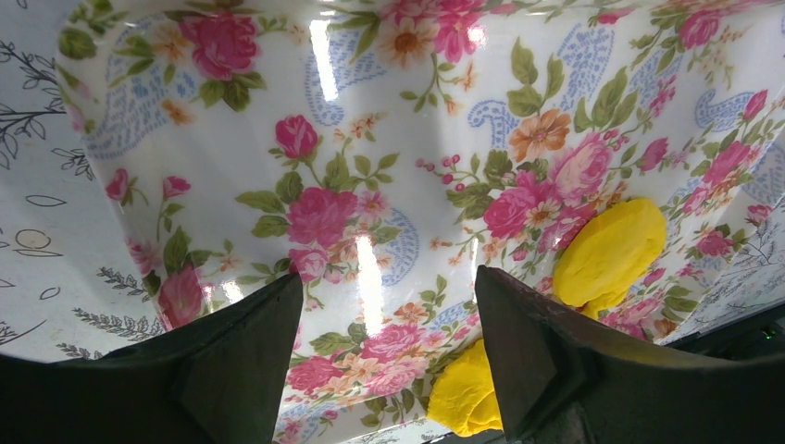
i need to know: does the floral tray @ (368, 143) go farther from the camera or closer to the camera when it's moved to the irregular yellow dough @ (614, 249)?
farther

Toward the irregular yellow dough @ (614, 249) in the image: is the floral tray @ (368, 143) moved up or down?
down

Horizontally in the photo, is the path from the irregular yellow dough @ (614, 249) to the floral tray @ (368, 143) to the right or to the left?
left

